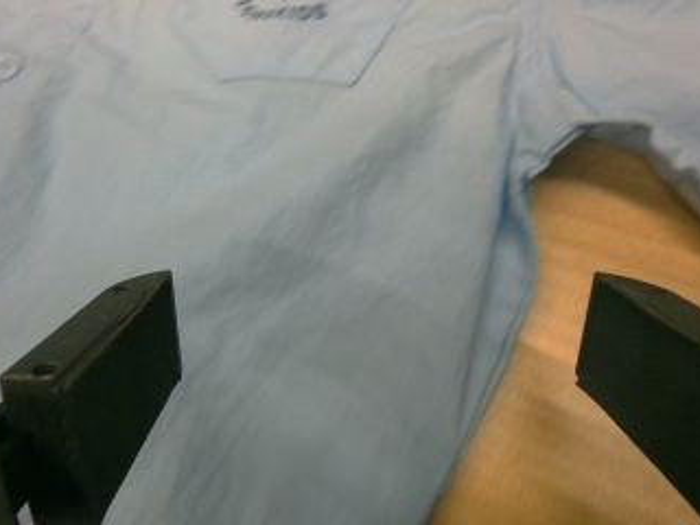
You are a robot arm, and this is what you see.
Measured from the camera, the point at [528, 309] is 13cm away.
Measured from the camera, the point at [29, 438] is 6cm away.
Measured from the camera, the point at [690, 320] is 7cm away.
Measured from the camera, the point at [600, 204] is 14cm away.
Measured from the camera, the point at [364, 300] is 14cm away.
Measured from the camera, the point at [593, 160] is 15cm away.
